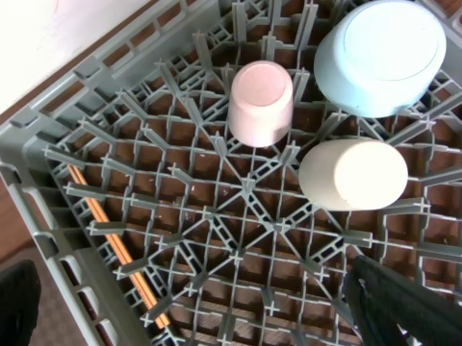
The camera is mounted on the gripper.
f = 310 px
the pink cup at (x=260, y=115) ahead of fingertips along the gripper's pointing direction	8.7 in
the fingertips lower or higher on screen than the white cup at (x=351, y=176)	lower
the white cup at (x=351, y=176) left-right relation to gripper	right
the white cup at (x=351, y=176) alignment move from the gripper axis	right 5.2 in; down 1.5 in
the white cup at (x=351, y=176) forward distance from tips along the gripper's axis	6.2 in
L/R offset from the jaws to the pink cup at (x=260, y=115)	right 2.7 in
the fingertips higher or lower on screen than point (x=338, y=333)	higher
